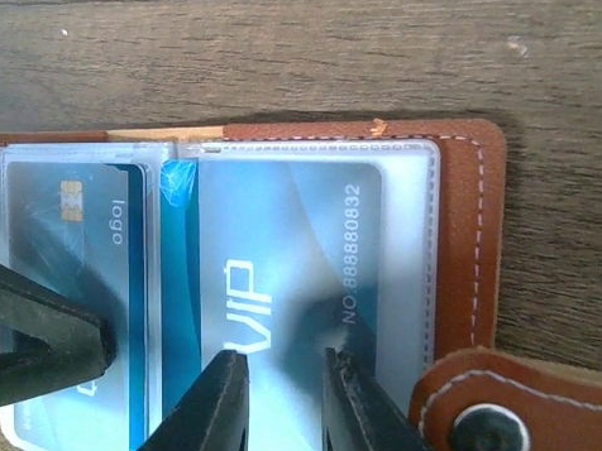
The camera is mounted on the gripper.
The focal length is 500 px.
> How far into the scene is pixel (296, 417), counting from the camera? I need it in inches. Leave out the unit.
4.1
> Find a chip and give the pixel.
(71, 200)
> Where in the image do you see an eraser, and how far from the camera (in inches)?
not visible
